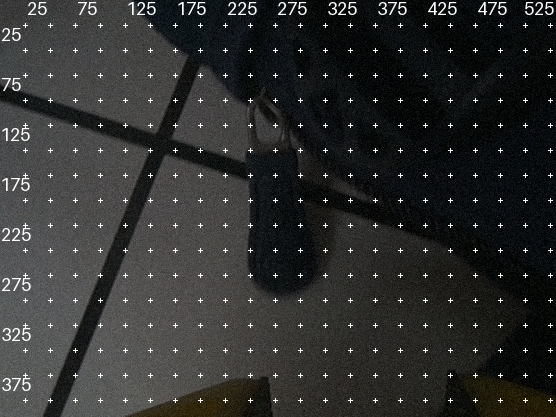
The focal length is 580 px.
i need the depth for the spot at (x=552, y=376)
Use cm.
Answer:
10.3 cm.
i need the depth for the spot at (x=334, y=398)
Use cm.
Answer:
11.3 cm.
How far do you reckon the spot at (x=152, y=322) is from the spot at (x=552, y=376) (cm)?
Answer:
8.1 cm.
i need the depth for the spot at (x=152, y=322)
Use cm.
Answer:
12.6 cm.
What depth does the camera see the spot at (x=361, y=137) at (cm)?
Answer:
7.5 cm.
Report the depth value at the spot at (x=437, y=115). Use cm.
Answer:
6.7 cm.
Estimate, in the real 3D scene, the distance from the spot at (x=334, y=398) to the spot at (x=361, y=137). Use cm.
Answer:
6.1 cm.
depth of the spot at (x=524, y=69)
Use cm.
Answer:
6.1 cm.
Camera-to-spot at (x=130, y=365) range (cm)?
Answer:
12.6 cm.
